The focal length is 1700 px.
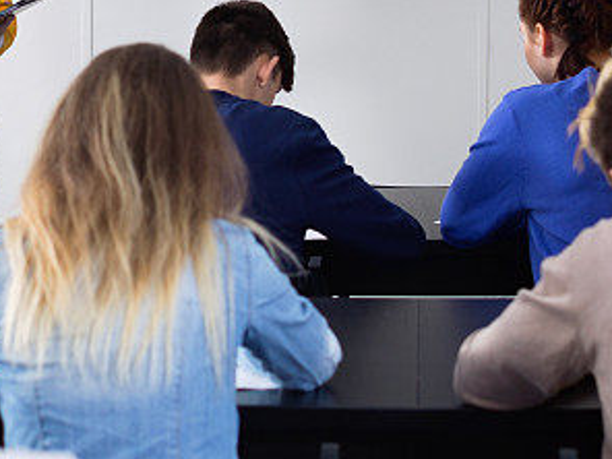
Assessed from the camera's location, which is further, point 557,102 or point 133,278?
point 557,102

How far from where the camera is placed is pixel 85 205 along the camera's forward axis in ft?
6.60

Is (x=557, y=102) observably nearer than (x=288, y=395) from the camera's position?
No

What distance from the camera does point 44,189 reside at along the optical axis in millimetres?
2047

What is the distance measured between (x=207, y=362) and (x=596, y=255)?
1.60 feet

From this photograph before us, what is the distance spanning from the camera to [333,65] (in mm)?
5016

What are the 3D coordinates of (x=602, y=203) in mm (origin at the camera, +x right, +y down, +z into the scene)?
(587, -51, 3365)

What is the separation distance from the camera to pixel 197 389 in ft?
6.66

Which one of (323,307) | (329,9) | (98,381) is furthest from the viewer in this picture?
(329,9)

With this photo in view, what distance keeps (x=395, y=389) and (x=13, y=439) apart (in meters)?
0.56

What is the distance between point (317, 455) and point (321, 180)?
112 cm

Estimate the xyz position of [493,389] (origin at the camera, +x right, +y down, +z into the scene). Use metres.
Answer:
(0.24, 0.21, 2.21)

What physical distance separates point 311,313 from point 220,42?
1297 millimetres

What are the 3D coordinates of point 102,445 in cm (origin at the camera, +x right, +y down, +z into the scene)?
(-24, 25, 201)

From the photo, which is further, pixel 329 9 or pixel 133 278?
pixel 329 9

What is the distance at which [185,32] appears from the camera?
198 inches

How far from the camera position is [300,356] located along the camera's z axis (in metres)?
2.27

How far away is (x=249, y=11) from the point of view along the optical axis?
11.5ft

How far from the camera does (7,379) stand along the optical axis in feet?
6.67

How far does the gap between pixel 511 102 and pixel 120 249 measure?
1.55 meters

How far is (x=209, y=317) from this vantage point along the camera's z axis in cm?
203

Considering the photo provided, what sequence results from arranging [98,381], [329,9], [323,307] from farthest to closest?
[329,9]
[323,307]
[98,381]

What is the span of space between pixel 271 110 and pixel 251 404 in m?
1.22
